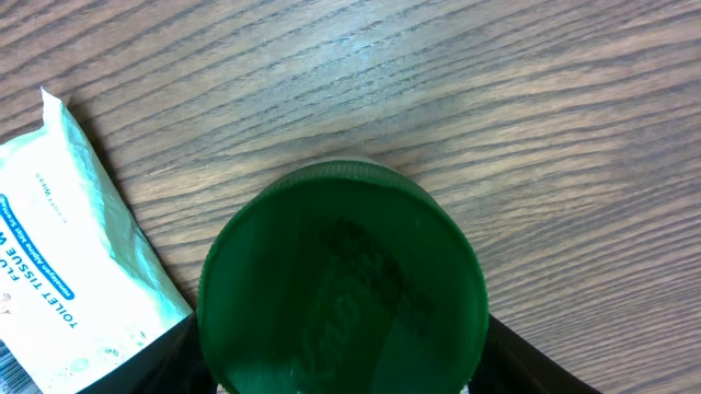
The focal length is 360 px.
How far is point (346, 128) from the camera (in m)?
0.16
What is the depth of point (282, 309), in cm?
7.4
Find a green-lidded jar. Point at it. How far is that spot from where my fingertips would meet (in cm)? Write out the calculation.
Where the fingertips would meet: at (346, 326), depth ≈ 9.5 cm
Green-lidded jar: at (342, 304), depth ≈ 7.4 cm
Forward = object depth - fingertip depth = 7.4 - 9.5 = -2.1 cm
Right of the fingertips ≈ -0.1 cm
Down from the fingertips ≈ -1.2 cm
Straight-line distance = sqrt(forward^2 + right^2 + down^2) = sqrt((-2.1)^2 + (-0.1)^2 + (-1.2)^2) = 2.4 cm
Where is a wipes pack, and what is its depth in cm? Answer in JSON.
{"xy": [91, 300], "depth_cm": 14.5}
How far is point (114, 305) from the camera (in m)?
0.15
